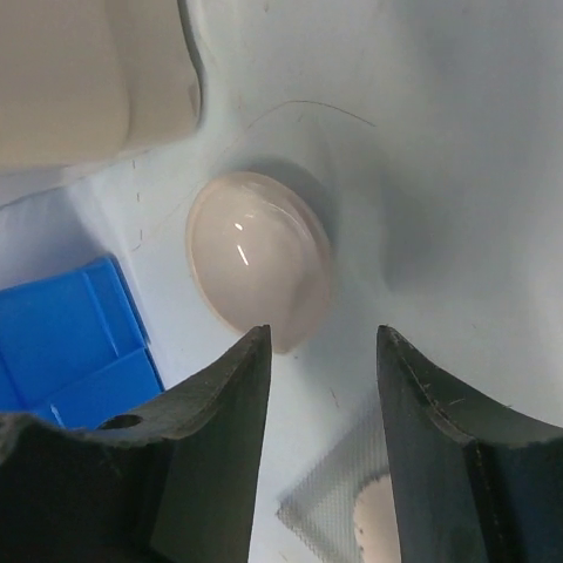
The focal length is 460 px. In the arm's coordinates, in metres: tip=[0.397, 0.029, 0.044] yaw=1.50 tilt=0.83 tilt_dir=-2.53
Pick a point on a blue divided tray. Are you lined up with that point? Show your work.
Blue divided tray: pixel (54, 346)
Where the gripper would land if lowered straight down: (361, 315)
Error right in the image: about -0.135 m
Error up in the image: about -0.028 m
Image right, in the arm's axes = (cos(yaw), sin(yaw)) = (cos(1.50), sin(1.50)) = (0.071, 0.997)
Image up, in the arm's axes = (-sin(yaw), cos(yaw)) = (-0.997, 0.071)
Move = error right * image right + error up * image up = -0.135 * (0.071, 0.997) + (-0.028) * (-0.997, 0.071) = (0.018, -0.137) m
Goal = tip + move = (0.397, 0.029) + (0.018, -0.137) = (0.415, -0.108) m
Distance to move = sqrt(0.018^2 + (-0.137)^2) = 0.138 m
Lined up (within 0.02 m)? 0.138 >= 0.02, so no
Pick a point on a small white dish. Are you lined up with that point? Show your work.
Small white dish: pixel (257, 245)
Where the gripper would land if lowered straight down: (361, 315)
Error right in the image: about -0.036 m
Error up in the image: about 0.025 m
Image right, in the arm's axes = (cos(yaw), sin(yaw)) = (cos(1.50), sin(1.50)) = (0.071, 0.997)
Image up, in the arm's axes = (-sin(yaw), cos(yaw)) = (-0.997, 0.071)
Move = error right * image right + error up * image up = -0.036 * (0.071, 0.997) + 0.025 * (-0.997, 0.071) = (-0.027, -0.034) m
Goal = tip + move = (0.397, 0.029) + (-0.027, -0.034) = (0.370, -0.005) m
Distance to move = sqrt((-0.027)^2 + (-0.034)^2) = 0.043 m
Lined up (within 0.02 m)? 0.043 >= 0.02, so no
